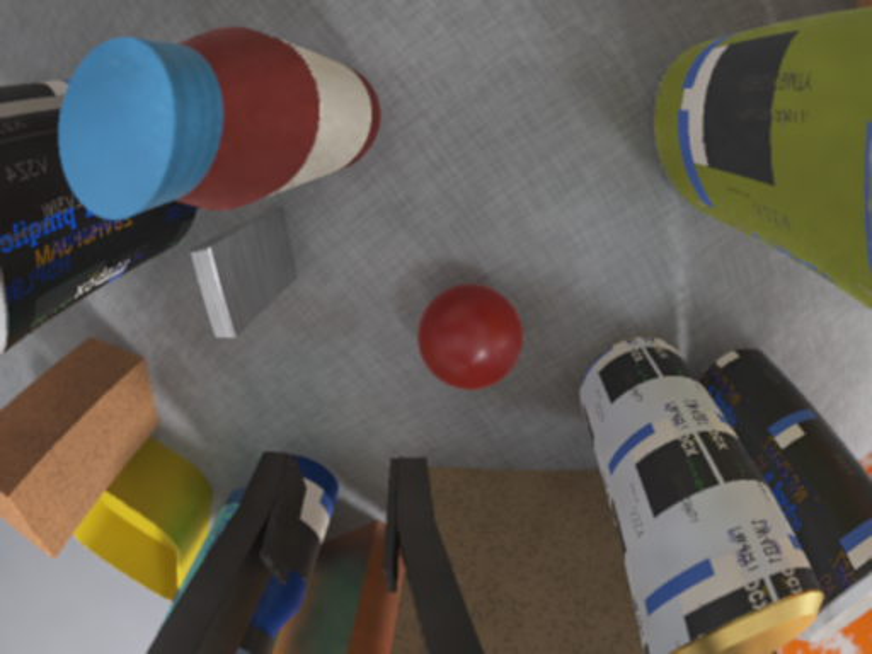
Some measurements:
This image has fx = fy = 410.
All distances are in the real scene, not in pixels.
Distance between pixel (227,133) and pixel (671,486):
136 millimetres
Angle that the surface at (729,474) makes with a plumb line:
0 deg
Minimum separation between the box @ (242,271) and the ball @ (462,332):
56 millimetres
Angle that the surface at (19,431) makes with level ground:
90 deg
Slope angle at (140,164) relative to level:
0 deg
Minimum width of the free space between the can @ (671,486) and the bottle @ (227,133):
128 millimetres
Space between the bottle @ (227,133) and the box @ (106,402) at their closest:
153 millimetres
